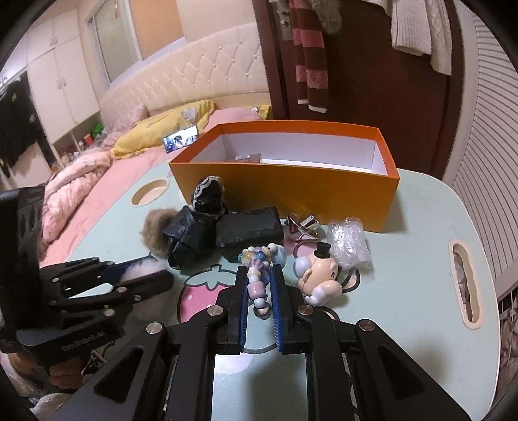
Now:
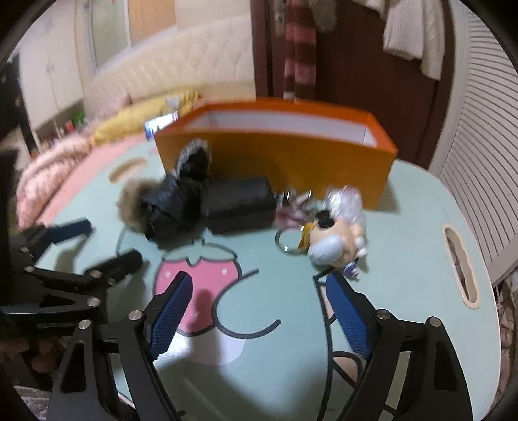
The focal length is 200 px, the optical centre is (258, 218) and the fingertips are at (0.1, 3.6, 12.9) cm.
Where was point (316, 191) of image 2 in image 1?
[325, 214]
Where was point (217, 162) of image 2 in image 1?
[230, 190]
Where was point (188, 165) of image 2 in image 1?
[202, 199]
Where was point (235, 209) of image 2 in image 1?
[247, 240]
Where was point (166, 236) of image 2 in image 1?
[187, 263]
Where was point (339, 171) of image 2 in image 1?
[345, 197]
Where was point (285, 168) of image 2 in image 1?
[295, 195]
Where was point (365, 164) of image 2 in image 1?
[370, 193]
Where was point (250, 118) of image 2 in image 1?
[262, 140]
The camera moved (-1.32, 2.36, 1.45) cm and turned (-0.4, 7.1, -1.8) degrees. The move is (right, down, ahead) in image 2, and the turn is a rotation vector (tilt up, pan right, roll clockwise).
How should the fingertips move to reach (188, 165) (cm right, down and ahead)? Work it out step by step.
Match in image 1: (202, 199)
Lens distortion: too large to triangulate
Estimated depth ≈ 15.0 cm
Right of the camera ≈ -5.7 cm
Down from the camera ≈ -4.3 cm
From the fingertips = (right, down, depth) - fingertips = (-5.7, -4.3, 15.0) - (0.1, 3.6, 12.9) = (-5.8, -7.9, 2.1) cm
Would closing now pinch that exact spot? no
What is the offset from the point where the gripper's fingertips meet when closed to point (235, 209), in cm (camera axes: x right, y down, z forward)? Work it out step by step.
Match in image 1: (247, 240)
Lens distortion: small
Corrected for the turn = (247, 240) rotated by (0.4, -7.1, 1.8) degrees = (221, 238)
Disparity in y = 238 - 209 = 29 px
Pixels from centre = 238 - 218 = 20 px
Depth = (focal length × move down - pixels from centre × move ahead) / disparity = (200 × 2.36 - 20 × 1.45) / 29 = (472 - 29) / 29 = 443 / 29 = 15.3 cm
Right of the camera = (x - centre x) × depth / focal length = (235 - 258) × 15.3 / 200 = -1.8 cm
Down from the camera = (y - centre y) × depth / focal length = (209 - 218) × 15.3 / 200 = -0.7 cm
From the fingertips = (right, down, depth) - fingertips = (-1.8, -0.7, 15.3) - (0.1, 3.6, 12.9) = (-1.9, -4.3, 2.4) cm
Would closing now pinch that exact spot? no
